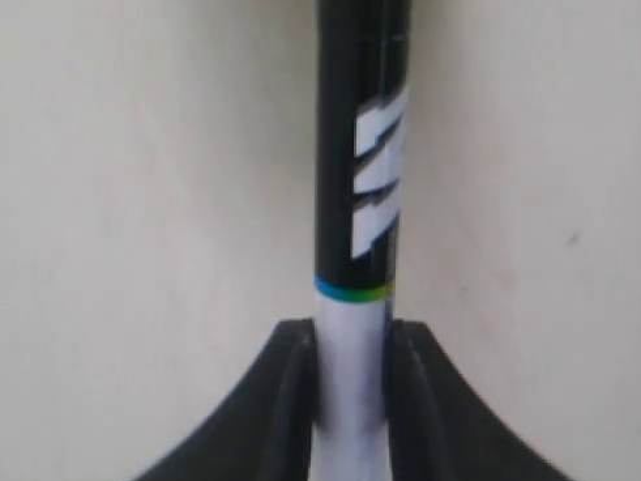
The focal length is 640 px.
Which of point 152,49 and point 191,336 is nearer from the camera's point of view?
point 152,49

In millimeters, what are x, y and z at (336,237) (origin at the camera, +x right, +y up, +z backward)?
(2, 1, -98)

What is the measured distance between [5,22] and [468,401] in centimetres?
14.7

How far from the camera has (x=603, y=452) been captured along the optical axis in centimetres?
17.7

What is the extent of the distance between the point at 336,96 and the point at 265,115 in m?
0.07

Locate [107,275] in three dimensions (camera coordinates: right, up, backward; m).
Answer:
(-0.059, -0.009, -0.184)

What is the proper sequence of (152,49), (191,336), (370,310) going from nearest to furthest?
(370,310)
(152,49)
(191,336)

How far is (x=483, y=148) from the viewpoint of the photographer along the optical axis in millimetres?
155

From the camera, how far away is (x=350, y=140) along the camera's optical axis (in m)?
0.09

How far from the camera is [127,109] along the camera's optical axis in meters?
0.17

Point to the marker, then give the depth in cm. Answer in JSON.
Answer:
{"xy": [368, 148], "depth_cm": 9.1}

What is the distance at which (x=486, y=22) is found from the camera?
14.5 cm

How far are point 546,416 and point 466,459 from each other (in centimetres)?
11.2

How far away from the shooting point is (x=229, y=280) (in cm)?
17.8

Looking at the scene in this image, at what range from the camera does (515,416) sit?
177 mm

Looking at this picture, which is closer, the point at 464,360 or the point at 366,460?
the point at 366,460

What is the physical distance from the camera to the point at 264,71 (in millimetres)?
157

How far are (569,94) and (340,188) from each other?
81 millimetres
